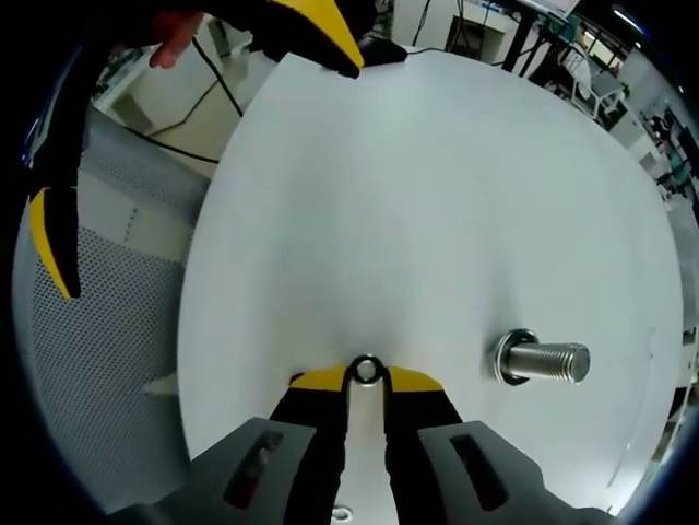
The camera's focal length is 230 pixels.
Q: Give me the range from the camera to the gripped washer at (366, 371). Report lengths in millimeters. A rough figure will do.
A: 121mm.
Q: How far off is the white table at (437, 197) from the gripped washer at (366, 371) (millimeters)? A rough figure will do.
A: 122mm.
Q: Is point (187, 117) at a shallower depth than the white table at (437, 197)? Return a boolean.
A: False
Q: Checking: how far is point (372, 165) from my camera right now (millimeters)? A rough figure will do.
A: 157mm.
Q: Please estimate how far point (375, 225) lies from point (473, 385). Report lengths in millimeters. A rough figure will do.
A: 119mm.
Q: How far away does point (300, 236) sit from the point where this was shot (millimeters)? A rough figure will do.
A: 143mm.
